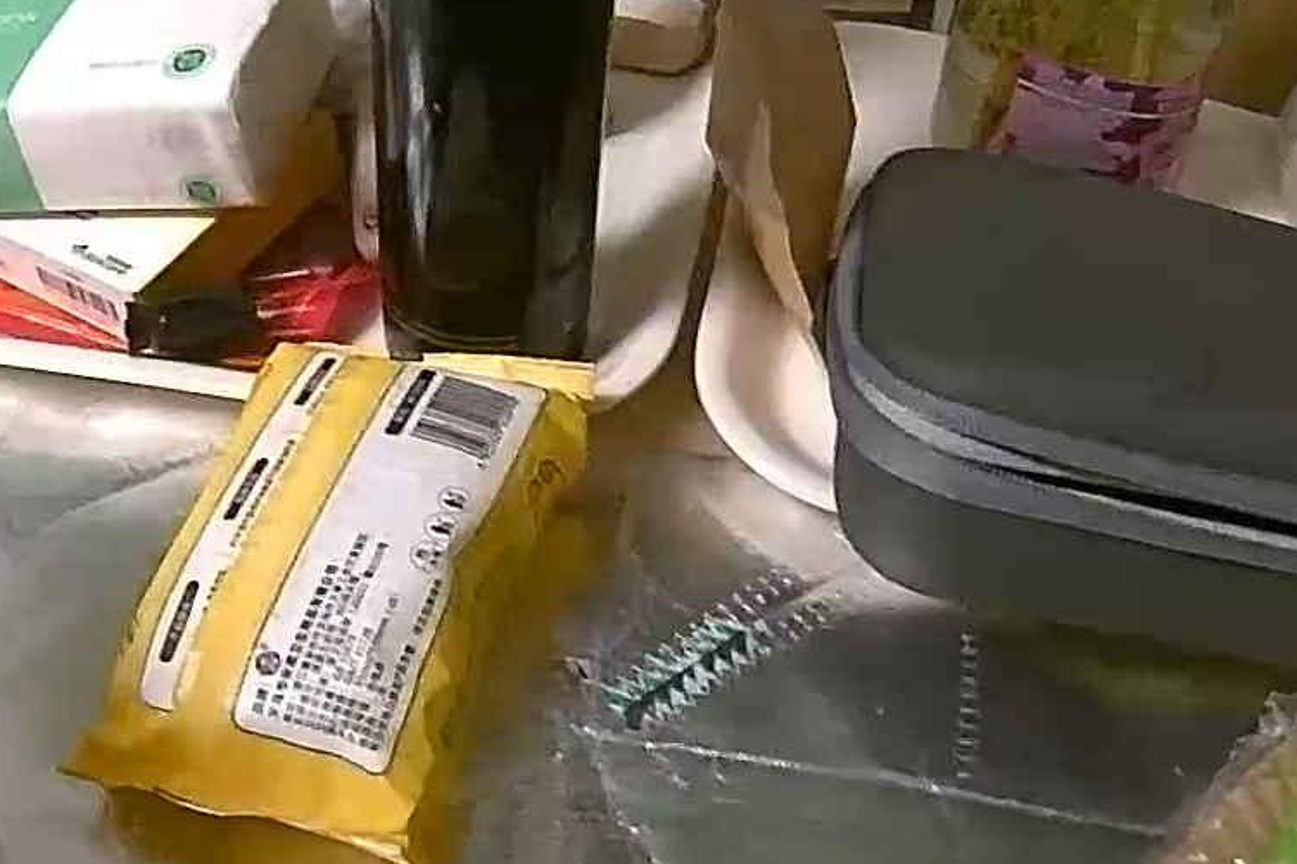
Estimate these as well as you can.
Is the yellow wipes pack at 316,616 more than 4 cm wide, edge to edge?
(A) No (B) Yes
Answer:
(B) Yes
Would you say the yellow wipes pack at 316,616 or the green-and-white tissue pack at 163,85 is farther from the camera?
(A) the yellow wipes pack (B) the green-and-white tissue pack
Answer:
(B) the green-and-white tissue pack
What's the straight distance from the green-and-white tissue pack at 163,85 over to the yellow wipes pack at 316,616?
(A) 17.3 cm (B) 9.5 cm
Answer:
(A) 17.3 cm
